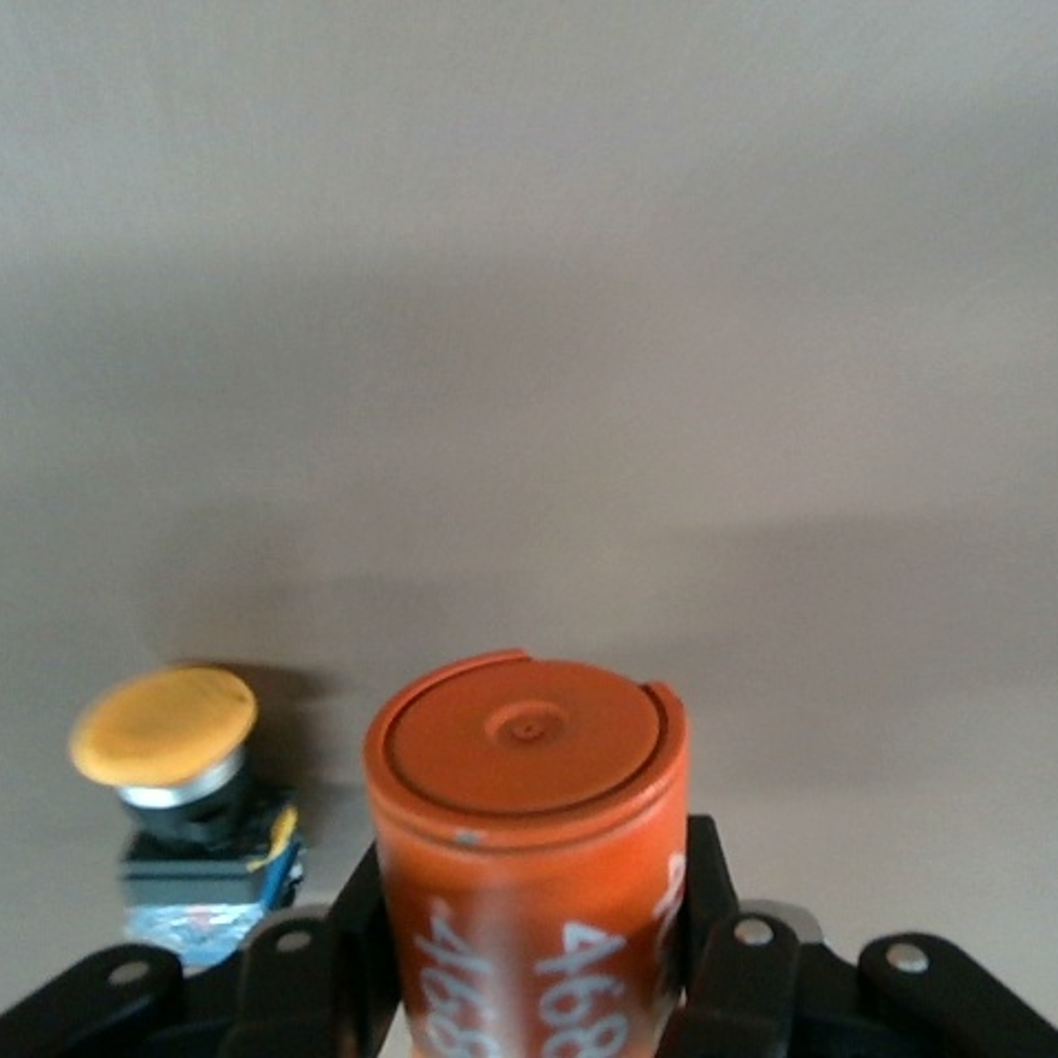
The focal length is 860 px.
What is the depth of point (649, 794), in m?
0.111
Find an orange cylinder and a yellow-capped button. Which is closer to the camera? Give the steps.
Orange cylinder: at (525, 781), depth: about 11.2 cm
Yellow-capped button: at (168, 726), depth: about 20.5 cm
Compare the depths: 11.2 < 20.5
Closer to the camera: orange cylinder
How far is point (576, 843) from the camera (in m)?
0.107
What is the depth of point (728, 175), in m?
0.170
